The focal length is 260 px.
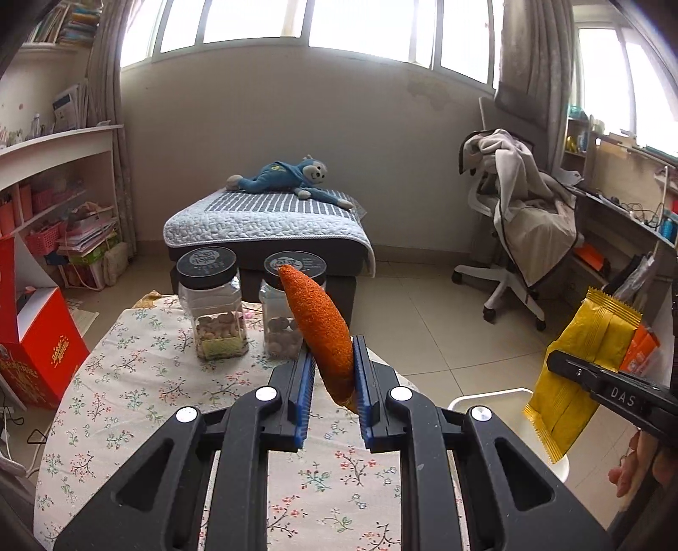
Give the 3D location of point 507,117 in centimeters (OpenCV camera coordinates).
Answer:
(88.4, -83.0, 91.4)

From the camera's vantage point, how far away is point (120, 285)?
92.3 cm

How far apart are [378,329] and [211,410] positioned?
0.682 meters

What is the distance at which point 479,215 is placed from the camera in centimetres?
128.6

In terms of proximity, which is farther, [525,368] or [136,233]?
[136,233]

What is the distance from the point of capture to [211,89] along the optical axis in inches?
33.03

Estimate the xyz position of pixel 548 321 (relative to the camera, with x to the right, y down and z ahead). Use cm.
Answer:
(113.0, 21.4, 101.9)

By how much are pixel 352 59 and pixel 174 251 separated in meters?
1.070

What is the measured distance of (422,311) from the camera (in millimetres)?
1022

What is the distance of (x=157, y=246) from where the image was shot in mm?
1155

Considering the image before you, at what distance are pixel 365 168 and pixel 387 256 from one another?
1.569 ft

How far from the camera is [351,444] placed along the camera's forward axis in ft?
0.964

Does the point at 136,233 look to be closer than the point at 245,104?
No

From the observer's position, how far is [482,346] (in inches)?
33.65

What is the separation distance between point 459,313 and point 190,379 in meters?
1.030

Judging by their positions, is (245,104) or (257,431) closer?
(257,431)

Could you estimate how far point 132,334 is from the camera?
15.42 inches

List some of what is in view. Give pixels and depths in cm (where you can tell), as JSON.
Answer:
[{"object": "blue plush", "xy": [279, 178], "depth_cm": 85.3}, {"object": "white trash bin", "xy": [487, 398], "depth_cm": 36.3}, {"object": "floral table", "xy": [143, 381], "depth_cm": 31.5}, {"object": "draped office chair", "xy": [521, 220], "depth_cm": 74.5}, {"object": "orange peel", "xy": [318, 326], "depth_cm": 10.5}, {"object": "red box", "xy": [34, 338]}]
